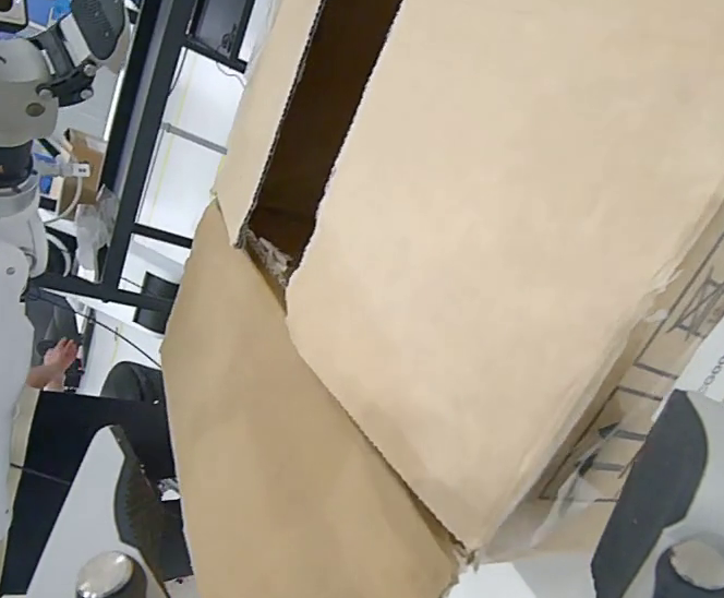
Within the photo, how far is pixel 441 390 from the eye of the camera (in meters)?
0.143

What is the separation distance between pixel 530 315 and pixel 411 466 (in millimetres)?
57

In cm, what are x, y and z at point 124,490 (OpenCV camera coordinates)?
(-4.3, 3.5, 9.6)

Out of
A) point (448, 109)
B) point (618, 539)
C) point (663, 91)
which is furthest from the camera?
point (448, 109)

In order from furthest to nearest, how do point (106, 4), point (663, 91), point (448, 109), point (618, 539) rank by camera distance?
point (106, 4), point (448, 109), point (663, 91), point (618, 539)

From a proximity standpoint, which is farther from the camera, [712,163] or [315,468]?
[315,468]

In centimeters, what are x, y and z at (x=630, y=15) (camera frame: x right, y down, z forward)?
(5.7, -6.1, 11.4)

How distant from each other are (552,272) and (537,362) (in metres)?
0.021

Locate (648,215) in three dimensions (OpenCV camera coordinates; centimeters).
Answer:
(5.8, -1.6, 10.5)

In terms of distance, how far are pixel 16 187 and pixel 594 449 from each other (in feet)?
1.461

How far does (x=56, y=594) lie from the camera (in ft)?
0.264

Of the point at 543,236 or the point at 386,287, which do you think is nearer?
the point at 543,236

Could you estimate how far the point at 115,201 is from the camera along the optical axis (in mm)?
875

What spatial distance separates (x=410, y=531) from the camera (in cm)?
14.2

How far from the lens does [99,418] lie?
89.0 cm

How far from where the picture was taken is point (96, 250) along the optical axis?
90.0 centimetres

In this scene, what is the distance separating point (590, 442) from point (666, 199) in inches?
2.34

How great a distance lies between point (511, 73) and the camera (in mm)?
138

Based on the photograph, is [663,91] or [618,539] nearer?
[618,539]

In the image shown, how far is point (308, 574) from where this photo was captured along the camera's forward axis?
0.171 metres

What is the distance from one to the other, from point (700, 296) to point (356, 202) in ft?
0.362

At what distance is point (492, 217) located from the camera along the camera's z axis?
5.39 inches

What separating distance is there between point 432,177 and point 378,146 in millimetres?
29
